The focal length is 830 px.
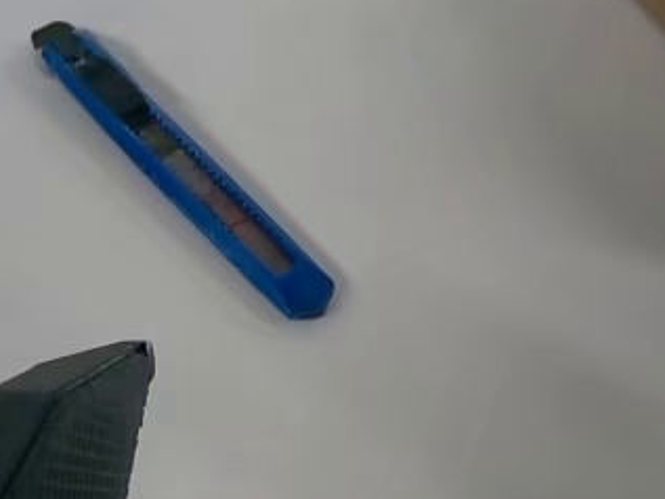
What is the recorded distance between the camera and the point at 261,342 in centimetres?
19.0

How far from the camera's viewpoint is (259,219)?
0.688 feet

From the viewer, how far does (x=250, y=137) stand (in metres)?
0.232

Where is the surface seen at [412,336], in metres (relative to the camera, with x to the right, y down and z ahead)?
(0.018, 0.020, 0.189)

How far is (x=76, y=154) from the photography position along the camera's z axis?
0.230 meters

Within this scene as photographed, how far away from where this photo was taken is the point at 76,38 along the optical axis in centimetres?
25.0

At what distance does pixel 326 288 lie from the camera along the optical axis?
0.650 ft

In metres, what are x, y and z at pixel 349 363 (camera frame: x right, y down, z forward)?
(0.004, 0.026, 0.185)

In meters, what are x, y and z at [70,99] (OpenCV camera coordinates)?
(-0.074, -0.042, 0.244)

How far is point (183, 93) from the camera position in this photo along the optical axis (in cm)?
24.3

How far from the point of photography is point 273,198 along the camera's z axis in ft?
0.716

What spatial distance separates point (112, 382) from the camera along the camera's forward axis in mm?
87
